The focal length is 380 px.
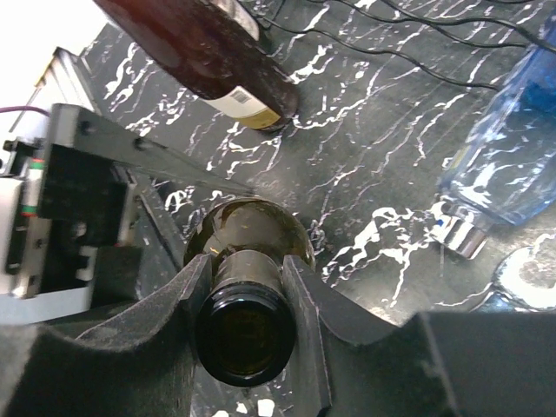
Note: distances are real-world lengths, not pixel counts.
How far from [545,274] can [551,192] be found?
0.09 m

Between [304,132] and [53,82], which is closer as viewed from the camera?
[304,132]

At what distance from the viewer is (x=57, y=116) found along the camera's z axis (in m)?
0.18

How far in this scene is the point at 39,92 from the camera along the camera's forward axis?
2.331 feet

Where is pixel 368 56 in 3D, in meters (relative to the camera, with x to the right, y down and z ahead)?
(0.093, -0.158, 0.397)

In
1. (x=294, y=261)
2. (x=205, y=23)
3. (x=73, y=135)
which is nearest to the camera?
(x=294, y=261)

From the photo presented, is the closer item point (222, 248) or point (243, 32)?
point (222, 248)

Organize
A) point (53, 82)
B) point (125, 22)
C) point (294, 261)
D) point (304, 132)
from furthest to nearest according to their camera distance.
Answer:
point (53, 82)
point (304, 132)
point (125, 22)
point (294, 261)

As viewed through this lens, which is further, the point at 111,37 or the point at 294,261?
the point at 111,37

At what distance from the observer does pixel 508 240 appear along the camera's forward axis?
31.4cm

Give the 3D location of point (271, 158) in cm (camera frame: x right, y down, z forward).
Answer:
(-0.8, -5.7, 43.3)

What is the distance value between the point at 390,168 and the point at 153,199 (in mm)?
319

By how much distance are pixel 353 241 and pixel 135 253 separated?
0.21 metres

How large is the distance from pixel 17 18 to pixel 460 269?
2.475ft

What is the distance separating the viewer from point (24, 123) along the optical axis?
2.367 ft

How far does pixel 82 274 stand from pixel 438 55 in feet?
1.17

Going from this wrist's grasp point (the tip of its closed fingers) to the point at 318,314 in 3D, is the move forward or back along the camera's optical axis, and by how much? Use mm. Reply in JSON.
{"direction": "back", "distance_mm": 74}

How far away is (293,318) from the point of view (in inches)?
3.23

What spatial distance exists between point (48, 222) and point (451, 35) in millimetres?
369

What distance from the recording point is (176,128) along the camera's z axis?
0.51 m

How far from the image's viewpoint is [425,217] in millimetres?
346

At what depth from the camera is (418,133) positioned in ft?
1.18

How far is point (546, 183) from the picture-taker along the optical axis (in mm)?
250

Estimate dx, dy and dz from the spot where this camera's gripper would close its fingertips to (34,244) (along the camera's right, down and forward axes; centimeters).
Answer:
(-11.5, -0.2, 3.8)

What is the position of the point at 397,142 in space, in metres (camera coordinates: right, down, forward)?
(0.113, -0.063, 0.369)

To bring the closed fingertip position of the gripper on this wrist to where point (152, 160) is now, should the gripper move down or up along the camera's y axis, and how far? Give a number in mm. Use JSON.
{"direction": "up", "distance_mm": 49}

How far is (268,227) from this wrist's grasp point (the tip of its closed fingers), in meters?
0.04
